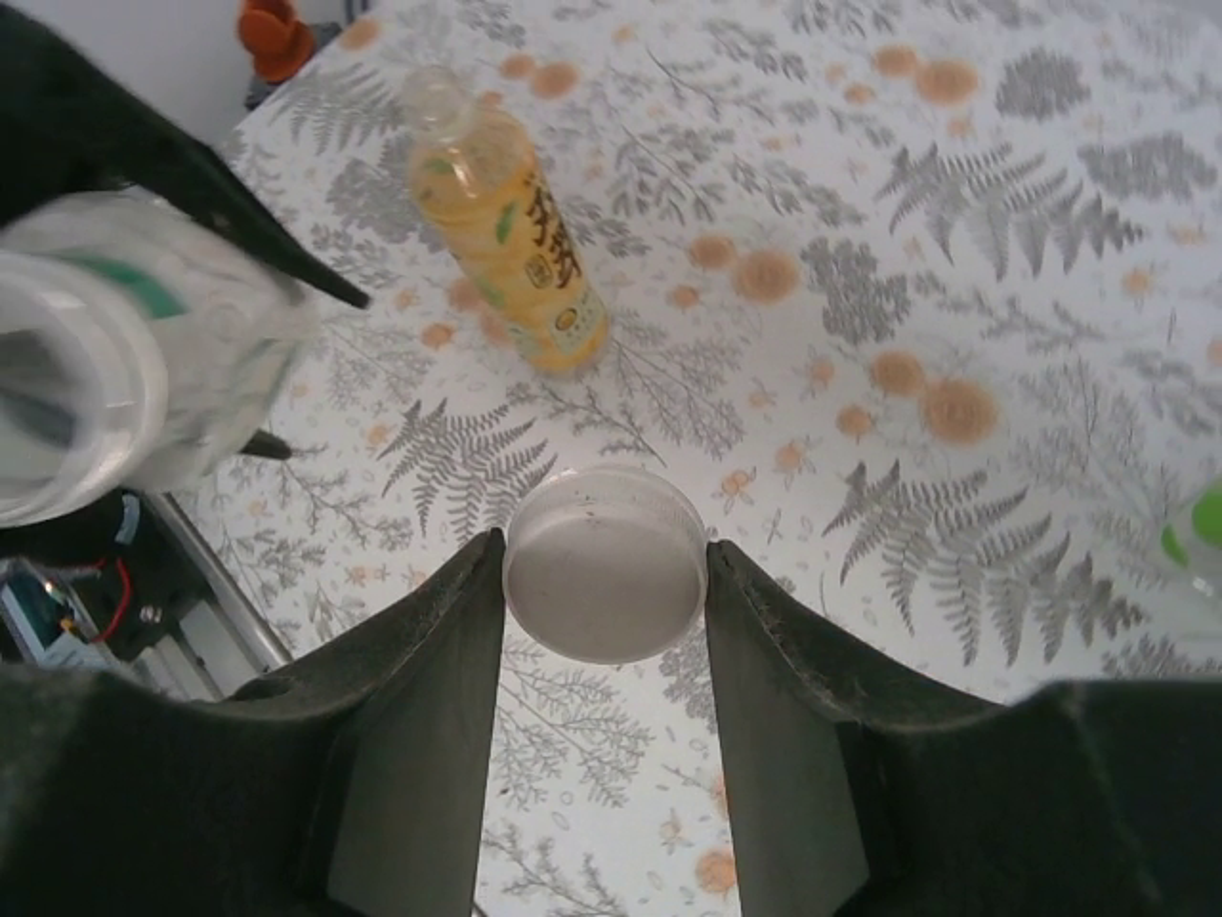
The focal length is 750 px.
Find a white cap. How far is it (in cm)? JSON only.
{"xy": [606, 566], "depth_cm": 13.7}
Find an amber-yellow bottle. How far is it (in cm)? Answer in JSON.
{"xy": [506, 230], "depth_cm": 35.8}
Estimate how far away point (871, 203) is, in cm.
49.2
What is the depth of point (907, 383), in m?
0.439
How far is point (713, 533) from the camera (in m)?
0.430
